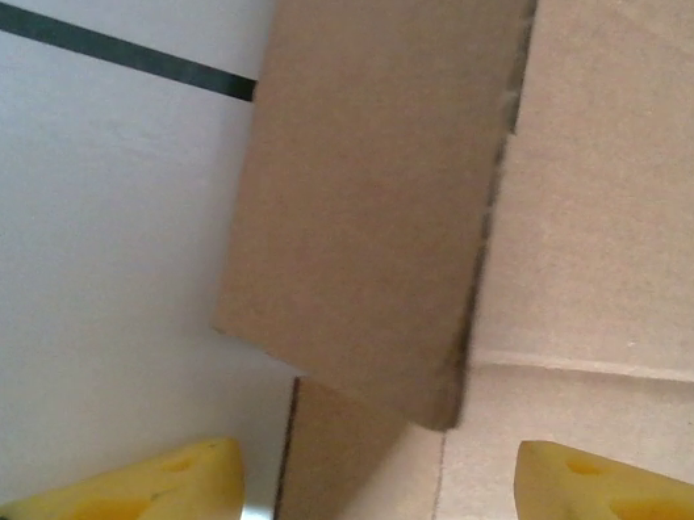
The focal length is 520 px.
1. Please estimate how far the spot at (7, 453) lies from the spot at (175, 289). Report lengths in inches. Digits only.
1.4
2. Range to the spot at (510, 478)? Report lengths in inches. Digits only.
4.7
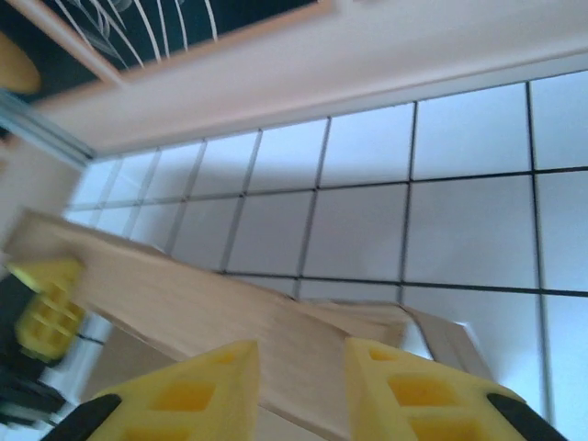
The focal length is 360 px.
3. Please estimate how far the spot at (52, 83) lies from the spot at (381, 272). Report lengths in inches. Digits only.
22.3
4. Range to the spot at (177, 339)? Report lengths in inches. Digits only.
7.3
